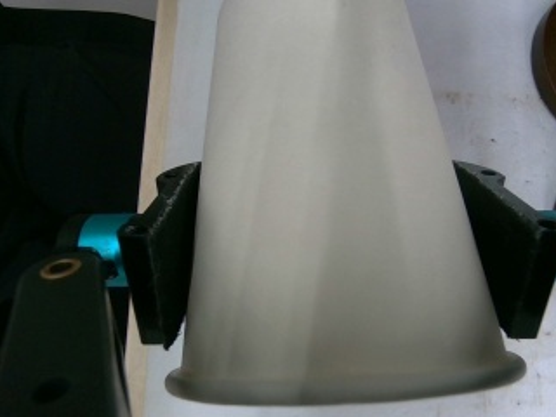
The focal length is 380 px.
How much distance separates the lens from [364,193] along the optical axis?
66 mm

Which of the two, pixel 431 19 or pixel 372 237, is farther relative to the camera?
pixel 431 19

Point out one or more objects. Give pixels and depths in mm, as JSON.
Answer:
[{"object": "cup", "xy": [336, 216], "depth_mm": 66}]

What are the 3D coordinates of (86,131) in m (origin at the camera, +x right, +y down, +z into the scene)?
(-0.168, -0.068, 0.337)

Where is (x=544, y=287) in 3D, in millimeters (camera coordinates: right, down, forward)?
(54, 16, 74)

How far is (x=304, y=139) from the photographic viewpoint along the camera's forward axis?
68 mm

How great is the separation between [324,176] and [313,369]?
3.2 cm

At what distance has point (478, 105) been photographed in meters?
0.204

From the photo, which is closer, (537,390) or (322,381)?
(322,381)

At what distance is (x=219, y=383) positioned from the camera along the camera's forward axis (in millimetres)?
64

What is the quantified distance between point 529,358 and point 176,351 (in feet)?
0.571

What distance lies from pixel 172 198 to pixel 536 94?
21.5cm

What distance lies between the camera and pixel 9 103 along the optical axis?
334mm

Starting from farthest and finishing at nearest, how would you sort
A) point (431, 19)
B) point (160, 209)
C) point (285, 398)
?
point (431, 19), point (160, 209), point (285, 398)

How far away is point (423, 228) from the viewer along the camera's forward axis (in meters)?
0.068

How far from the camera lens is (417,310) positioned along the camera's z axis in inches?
2.49

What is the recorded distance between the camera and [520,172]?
0.196 metres
